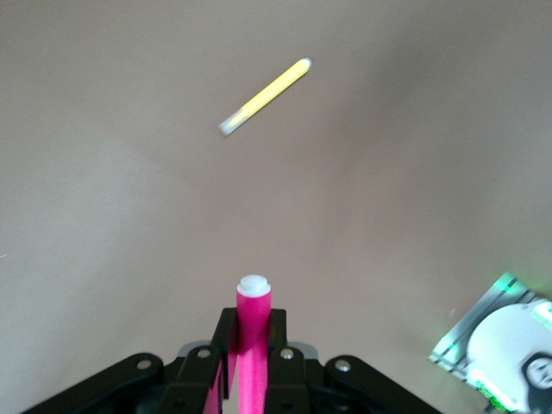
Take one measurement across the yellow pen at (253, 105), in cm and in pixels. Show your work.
True span ~ 13.7 cm
Endpoints: (221, 131), (310, 60)
Span in the image = sqrt((310 - 221)**2 + (131 - 60)**2) = 114 px
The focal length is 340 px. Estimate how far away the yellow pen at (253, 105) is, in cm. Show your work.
Distance = focal length * true span / span in the image = 340 * 13.7 / 114 = 40.9 cm
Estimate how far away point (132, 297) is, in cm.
46.8
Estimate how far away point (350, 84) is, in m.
0.423
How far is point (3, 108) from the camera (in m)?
0.383
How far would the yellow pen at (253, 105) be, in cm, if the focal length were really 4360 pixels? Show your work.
Distance = focal length * true span / span in the image = 4360 * 13.7 / 114 = 524.0 cm
